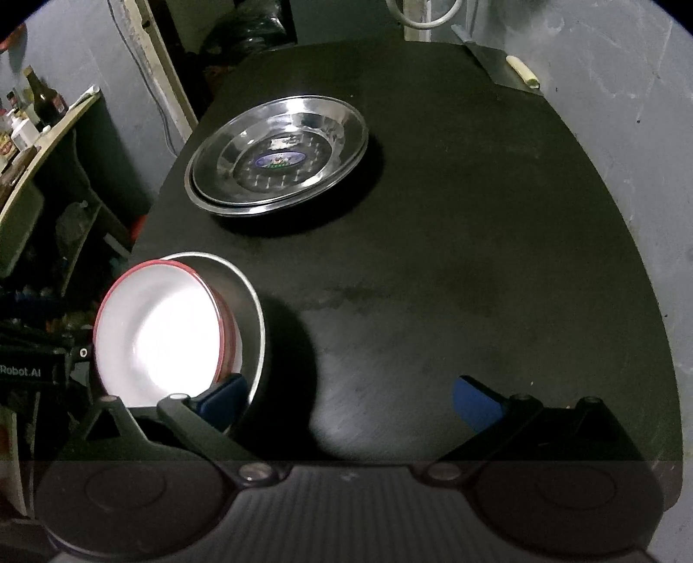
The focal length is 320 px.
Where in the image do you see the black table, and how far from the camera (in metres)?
(455, 260), 0.225 metres

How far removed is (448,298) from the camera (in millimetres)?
212

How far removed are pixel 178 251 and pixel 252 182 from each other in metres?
0.091

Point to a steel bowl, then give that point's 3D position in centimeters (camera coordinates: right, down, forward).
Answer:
(251, 303), at (-5.2, 0.1, 16.0)

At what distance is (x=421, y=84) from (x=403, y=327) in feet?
1.123

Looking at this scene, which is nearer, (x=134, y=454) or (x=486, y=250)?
(x=134, y=454)

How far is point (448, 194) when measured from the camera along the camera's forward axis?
254mm

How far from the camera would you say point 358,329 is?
0.208 m

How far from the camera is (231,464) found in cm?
5.6

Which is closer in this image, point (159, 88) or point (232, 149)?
point (232, 149)

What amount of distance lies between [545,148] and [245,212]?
1.036 ft

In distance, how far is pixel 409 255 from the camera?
23.0 cm

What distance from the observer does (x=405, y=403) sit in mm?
184

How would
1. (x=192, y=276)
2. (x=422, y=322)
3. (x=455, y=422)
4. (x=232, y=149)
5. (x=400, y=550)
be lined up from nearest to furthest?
(x=400, y=550), (x=192, y=276), (x=455, y=422), (x=422, y=322), (x=232, y=149)

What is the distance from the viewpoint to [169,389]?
147 mm

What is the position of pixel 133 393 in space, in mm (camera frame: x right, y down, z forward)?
(-122, 51, 143)

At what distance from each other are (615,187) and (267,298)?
1.194 ft

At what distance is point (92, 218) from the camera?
0.879 meters

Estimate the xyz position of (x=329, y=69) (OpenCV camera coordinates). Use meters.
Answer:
(-0.035, -0.345, 0.389)
